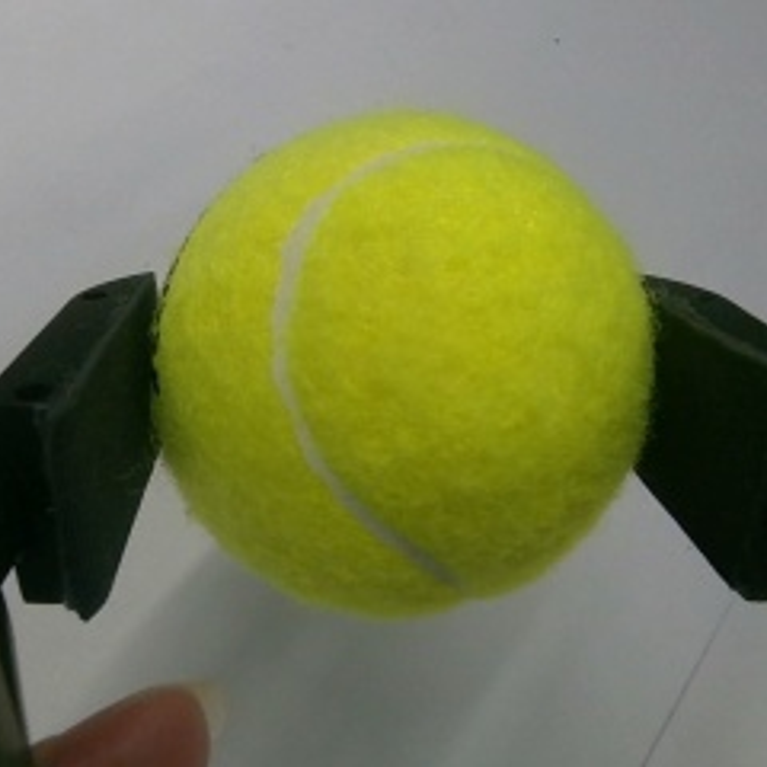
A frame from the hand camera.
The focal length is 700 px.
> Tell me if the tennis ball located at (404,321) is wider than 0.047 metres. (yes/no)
yes
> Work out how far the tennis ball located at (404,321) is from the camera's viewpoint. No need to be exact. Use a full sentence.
The tennis ball located at (404,321) sits 8 centimetres from the camera.
